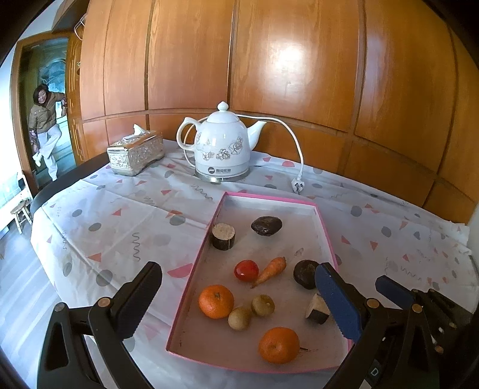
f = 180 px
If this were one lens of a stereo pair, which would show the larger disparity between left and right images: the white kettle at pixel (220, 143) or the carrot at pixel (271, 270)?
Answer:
The carrot
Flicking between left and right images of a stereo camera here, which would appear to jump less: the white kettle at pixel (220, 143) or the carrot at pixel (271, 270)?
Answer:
The white kettle
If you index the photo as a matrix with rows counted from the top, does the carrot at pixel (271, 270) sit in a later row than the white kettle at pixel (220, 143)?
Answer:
Yes
